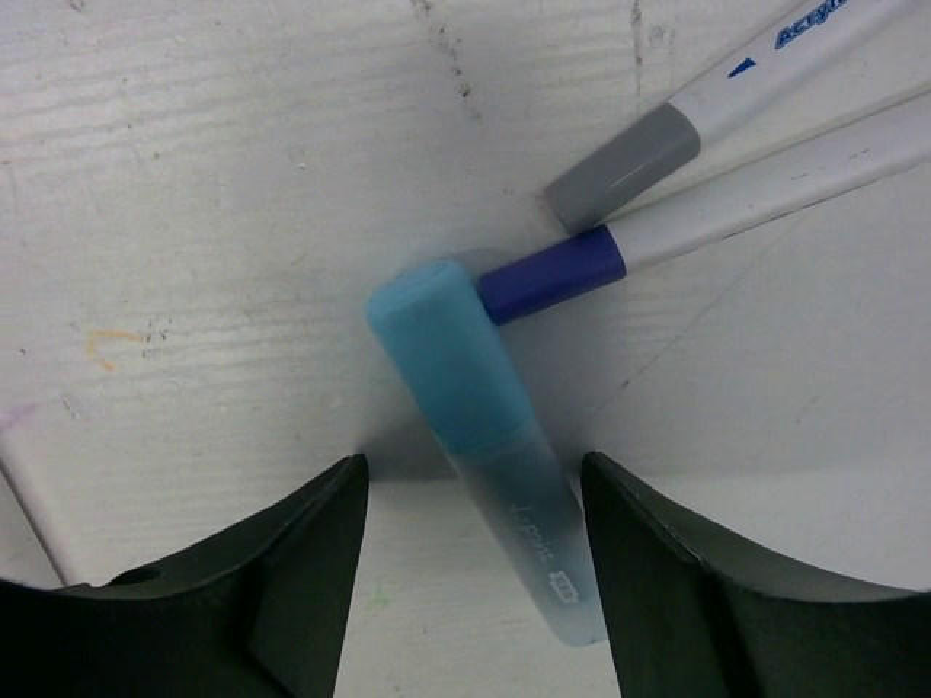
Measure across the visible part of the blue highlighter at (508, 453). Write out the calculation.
Actual size ≈ 2.2 cm
Edge pixels: (463, 480), (543, 433)
Size in pixels = sqrt((543 - 463)^2 + (480 - 433)^2) = 93 px
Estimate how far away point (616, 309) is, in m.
0.13
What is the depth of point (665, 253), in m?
0.12
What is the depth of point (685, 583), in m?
0.08
